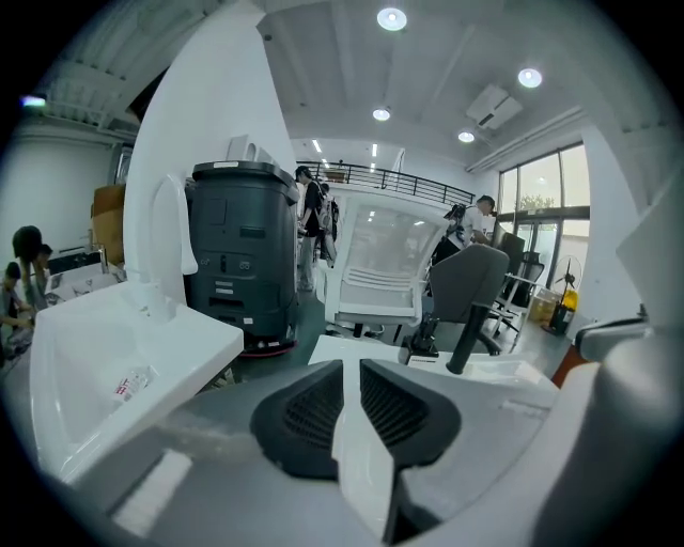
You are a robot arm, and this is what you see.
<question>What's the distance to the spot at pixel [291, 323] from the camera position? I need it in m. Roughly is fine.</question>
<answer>1.00m.</answer>
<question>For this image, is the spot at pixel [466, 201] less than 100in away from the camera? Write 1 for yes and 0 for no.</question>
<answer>0</answer>
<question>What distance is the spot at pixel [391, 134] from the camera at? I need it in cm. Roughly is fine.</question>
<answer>421cm.</answer>
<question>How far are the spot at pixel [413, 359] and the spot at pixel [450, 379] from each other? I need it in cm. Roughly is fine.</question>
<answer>27cm.</answer>
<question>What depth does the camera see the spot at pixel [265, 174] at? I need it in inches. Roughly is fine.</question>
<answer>24in.</answer>
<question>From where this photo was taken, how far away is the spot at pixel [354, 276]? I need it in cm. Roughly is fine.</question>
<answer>69cm.</answer>
